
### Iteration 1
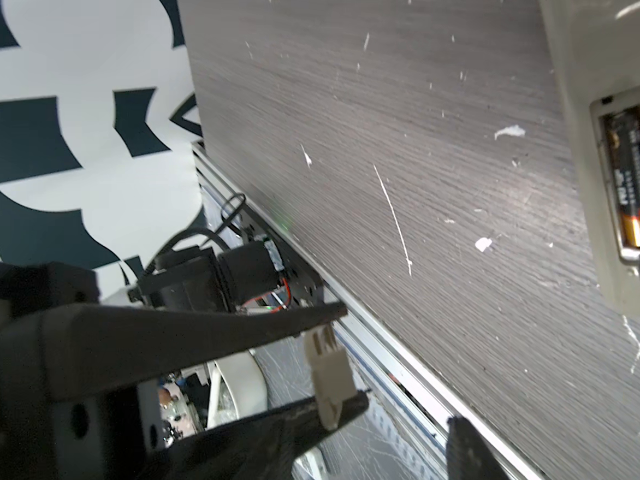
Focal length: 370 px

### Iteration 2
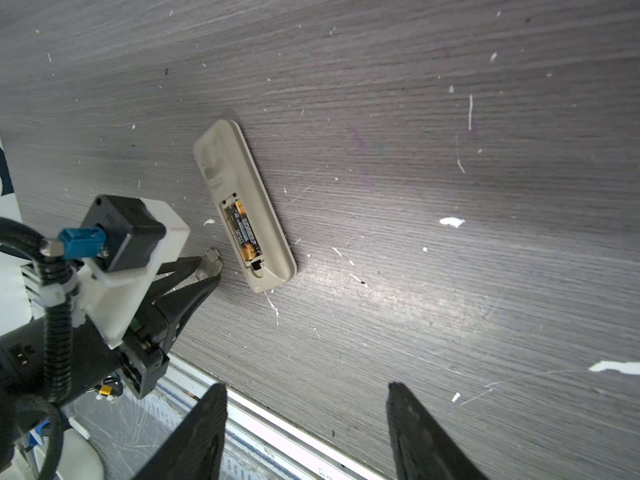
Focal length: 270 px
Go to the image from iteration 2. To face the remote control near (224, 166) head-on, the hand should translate 64 millimeters to the left and 42 millimeters up.
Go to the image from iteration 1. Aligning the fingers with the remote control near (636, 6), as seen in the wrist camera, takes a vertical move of 93 millimeters up.
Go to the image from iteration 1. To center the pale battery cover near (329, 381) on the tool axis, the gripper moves 10 millimeters to the left and 11 millimeters up.
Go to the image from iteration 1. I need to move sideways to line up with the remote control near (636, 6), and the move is 81 millimeters to the right.
